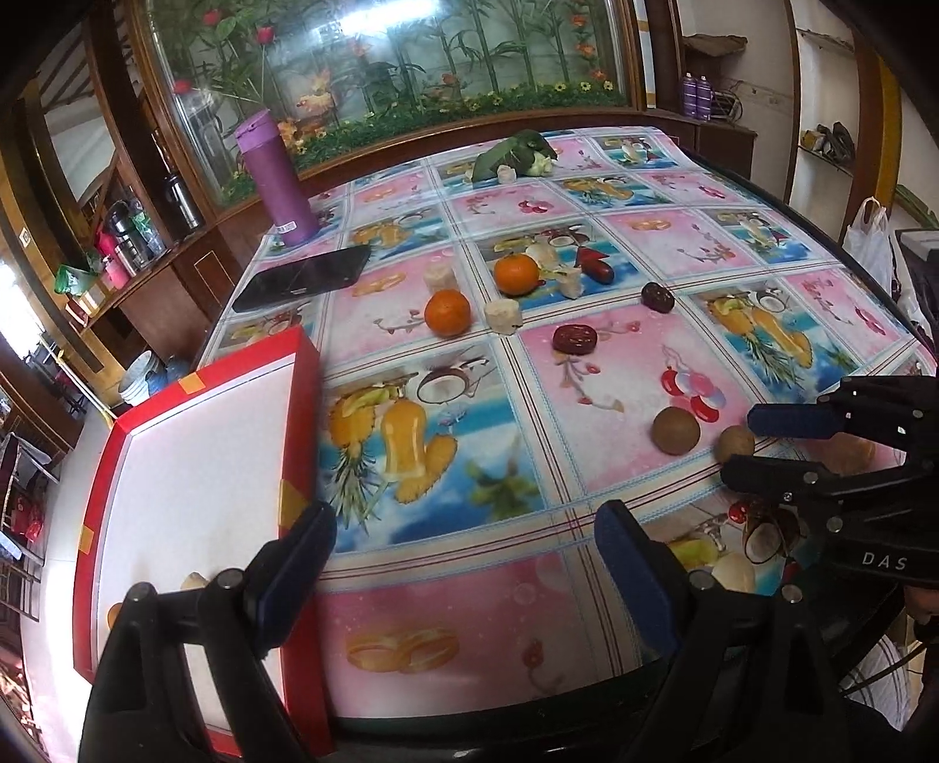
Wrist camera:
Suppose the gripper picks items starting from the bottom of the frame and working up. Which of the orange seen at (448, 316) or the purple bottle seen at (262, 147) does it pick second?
the purple bottle
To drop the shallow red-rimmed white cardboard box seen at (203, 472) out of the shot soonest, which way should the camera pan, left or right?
right
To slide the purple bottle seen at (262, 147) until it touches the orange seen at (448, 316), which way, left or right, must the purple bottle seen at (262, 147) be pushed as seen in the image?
right
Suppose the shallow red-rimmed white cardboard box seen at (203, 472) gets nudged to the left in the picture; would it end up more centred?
no
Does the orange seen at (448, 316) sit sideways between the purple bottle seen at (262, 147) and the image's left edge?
no
